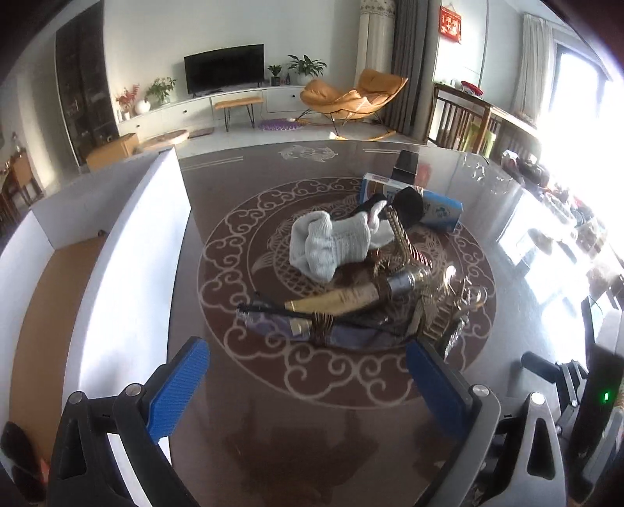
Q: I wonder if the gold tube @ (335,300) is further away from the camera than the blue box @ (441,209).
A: Nope
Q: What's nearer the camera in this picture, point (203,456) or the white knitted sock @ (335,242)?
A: point (203,456)
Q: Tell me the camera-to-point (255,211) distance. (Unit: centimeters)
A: 32.0
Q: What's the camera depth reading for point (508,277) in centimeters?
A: 25.4
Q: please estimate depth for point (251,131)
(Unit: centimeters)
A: 203.4
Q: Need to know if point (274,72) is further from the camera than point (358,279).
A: Yep
